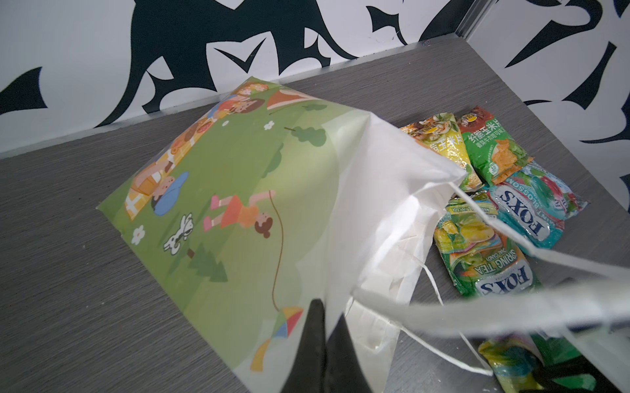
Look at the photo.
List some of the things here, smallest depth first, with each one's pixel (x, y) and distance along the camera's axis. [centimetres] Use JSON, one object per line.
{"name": "teal Fox's candy bag", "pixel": [479, 260], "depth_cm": 30.5}
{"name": "yellow snack packet", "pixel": [441, 133], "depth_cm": 34.9}
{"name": "teal Fox's candy bag", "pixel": [534, 202], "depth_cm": 35.8}
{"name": "green snack packet", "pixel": [493, 153], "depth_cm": 37.5}

